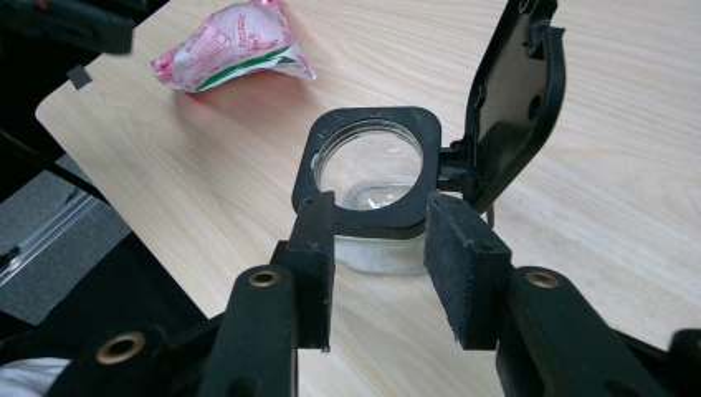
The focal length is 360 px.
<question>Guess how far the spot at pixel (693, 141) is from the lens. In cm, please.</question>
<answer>23.9 cm</answer>
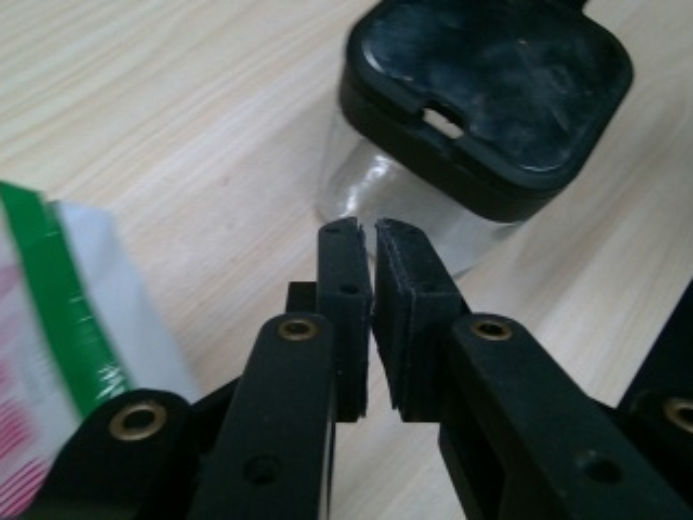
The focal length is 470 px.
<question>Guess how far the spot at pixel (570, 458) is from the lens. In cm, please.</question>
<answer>5.0 cm</answer>
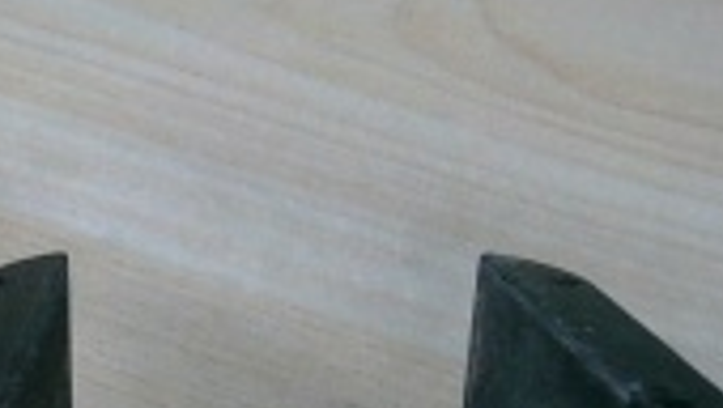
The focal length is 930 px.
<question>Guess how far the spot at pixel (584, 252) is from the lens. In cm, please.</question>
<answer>13.9 cm</answer>
